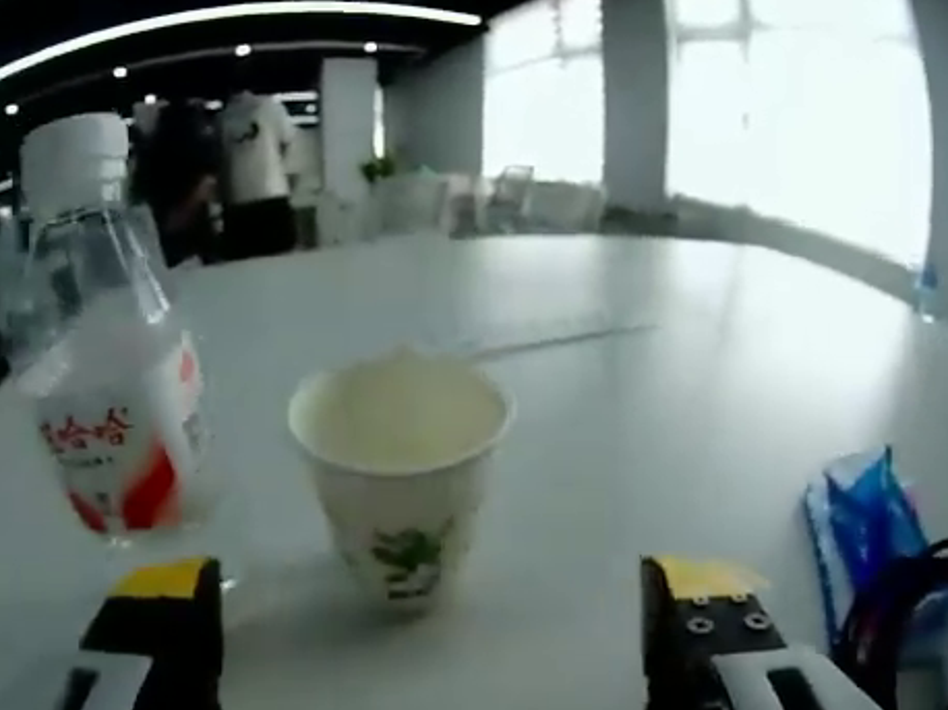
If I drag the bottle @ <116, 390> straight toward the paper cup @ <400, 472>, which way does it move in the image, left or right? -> right
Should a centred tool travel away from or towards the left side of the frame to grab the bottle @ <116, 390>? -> towards
